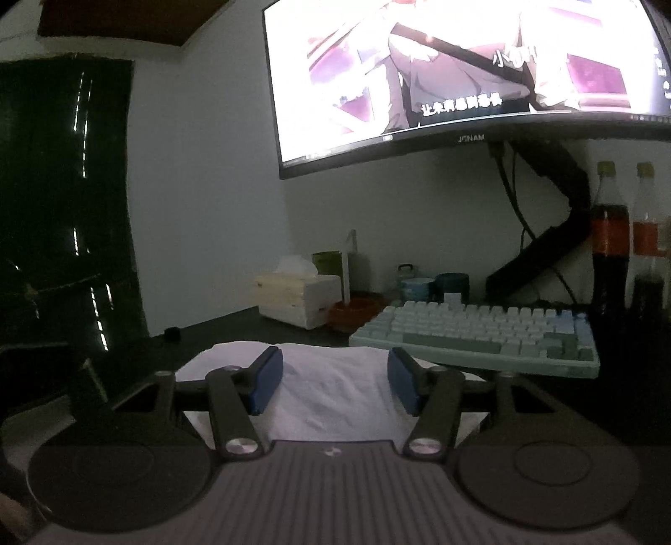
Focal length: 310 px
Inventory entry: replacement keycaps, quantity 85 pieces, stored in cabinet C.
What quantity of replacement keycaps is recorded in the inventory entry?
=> 85 pieces
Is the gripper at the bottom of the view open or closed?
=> The gripper is open.
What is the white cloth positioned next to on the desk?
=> The white cloth is next to the keyboard.
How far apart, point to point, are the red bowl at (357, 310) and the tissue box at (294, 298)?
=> 10.5 centimeters
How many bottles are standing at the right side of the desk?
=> Two bottles
